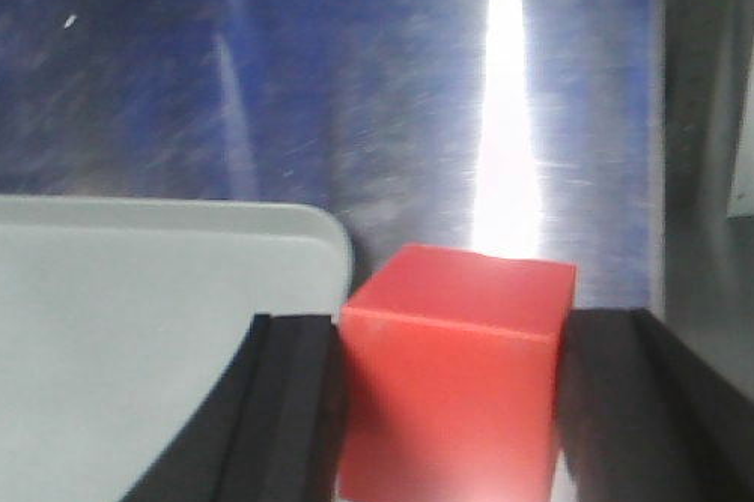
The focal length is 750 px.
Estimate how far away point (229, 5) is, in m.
0.430
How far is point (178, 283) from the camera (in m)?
0.344
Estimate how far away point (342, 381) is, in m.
0.109
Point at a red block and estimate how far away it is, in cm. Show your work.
Pixel: (452, 335)
Endpoints: (348, 375), (552, 400)
Apparent size = √((552 − 348)² + (400 − 375)²) = 206 px
Real size ≈ 3.0 cm
Distance from the camera = focal length × real size / apparent size = 750 × 3.0 / 206 = 10.9 cm
